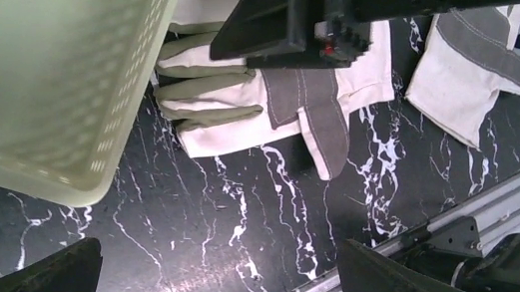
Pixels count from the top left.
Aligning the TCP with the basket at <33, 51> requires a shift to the left.
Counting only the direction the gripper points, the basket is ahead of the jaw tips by eighteen centimetres.
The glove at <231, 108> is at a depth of thirty-four centimetres.
